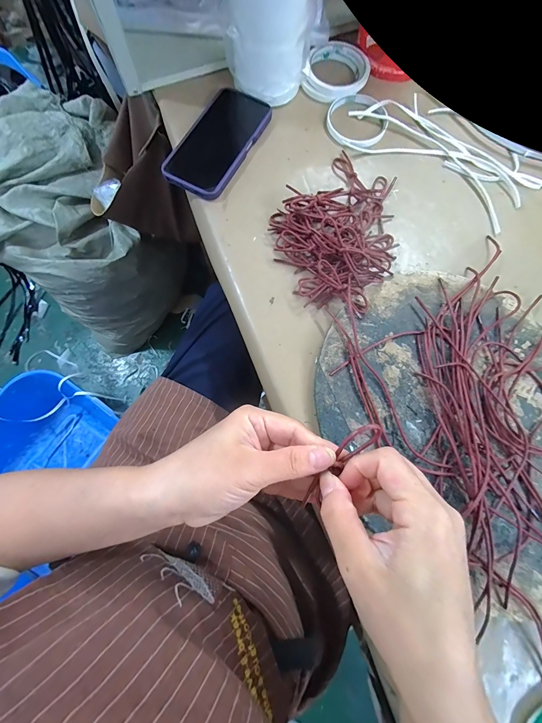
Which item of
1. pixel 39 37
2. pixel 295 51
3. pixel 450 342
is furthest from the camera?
pixel 39 37

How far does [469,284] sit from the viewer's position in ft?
1.10

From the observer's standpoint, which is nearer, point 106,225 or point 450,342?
point 450,342

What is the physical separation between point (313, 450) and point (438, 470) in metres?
0.17

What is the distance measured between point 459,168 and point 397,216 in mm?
106

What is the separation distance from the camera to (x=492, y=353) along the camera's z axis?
319 millimetres

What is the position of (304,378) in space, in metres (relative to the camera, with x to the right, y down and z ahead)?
(0.037, 0.019, 0.325)

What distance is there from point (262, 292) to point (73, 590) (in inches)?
12.06

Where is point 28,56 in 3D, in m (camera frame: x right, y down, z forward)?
(-0.952, -1.197, 1.163)

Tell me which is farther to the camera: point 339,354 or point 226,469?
point 339,354

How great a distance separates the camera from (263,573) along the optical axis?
31.4 centimetres

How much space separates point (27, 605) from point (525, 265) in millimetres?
564

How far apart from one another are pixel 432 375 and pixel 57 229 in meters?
0.75

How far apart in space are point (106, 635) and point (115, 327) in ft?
2.87

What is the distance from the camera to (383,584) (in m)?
0.15

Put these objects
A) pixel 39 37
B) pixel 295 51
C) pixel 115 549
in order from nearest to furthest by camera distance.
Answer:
pixel 115 549
pixel 295 51
pixel 39 37

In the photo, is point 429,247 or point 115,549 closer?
point 115,549

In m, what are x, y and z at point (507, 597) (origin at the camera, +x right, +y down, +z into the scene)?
(0.213, 0.213, 0.267)

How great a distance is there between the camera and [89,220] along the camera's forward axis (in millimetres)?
652

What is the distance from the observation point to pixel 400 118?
0.39 metres

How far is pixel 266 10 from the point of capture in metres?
0.30

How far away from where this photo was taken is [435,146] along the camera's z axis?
0.39 metres

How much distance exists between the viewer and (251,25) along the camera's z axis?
0.32 m
